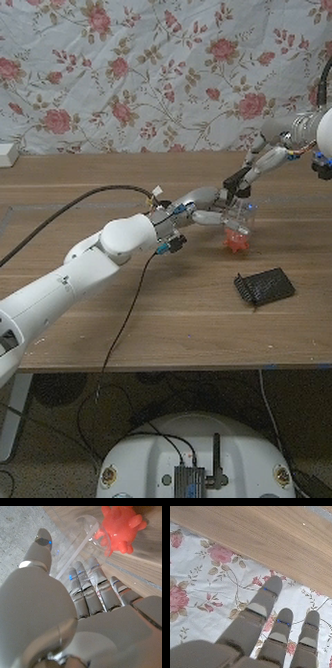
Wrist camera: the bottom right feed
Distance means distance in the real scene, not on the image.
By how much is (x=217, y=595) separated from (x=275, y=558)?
175mm

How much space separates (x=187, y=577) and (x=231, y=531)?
161mm

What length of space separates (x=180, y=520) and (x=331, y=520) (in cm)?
38.5

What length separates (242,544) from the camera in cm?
59.6

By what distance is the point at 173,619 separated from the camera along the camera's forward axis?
587 millimetres

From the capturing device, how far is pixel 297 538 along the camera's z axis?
479 millimetres

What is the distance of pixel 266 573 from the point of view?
0.635m

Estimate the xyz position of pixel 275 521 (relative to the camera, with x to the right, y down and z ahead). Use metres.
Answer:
(0.055, -0.123, 0.471)

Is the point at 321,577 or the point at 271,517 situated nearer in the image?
the point at 271,517

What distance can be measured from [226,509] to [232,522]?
31 mm

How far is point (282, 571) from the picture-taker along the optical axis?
61.2cm

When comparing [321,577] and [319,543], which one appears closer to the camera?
[319,543]

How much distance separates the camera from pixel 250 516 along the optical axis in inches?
19.58

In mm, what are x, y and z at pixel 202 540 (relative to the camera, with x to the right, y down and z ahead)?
(-116, -107, 663)

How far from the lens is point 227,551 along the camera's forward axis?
2.151 feet

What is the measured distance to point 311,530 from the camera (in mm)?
441

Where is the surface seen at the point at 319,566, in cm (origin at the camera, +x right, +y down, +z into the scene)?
(16.6, -4.9, 52.1)

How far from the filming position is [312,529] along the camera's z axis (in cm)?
43.8

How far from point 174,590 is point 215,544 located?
153 mm

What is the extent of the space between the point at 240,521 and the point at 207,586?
0.184m
